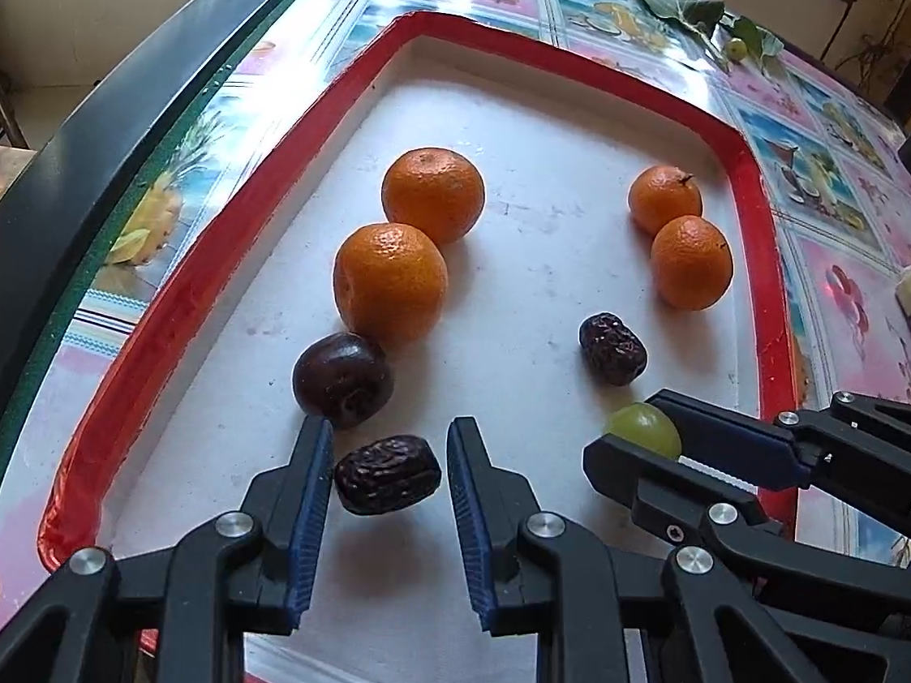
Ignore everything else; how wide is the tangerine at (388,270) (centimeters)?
My estimate is 3.2 cm.

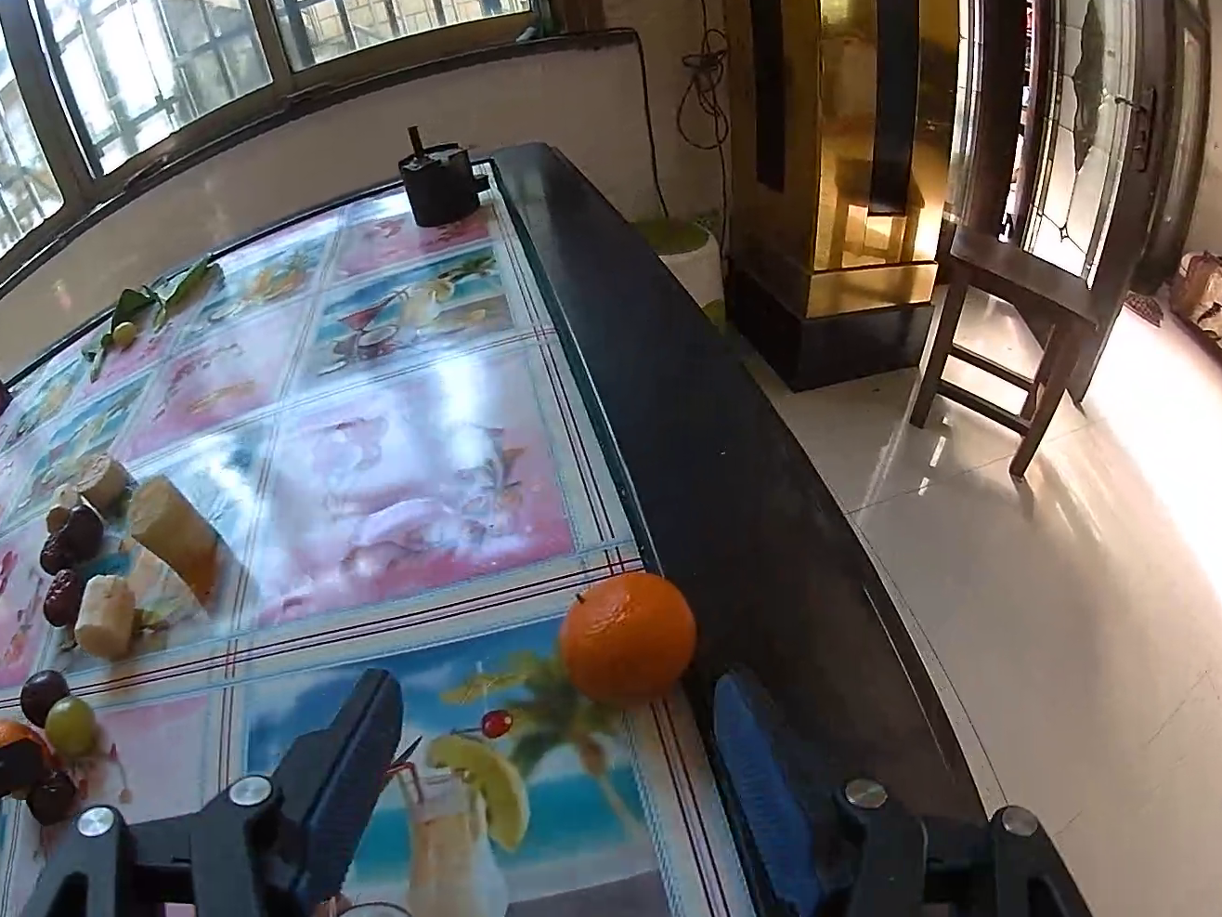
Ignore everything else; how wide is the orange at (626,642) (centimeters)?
My estimate is 3.4 cm.

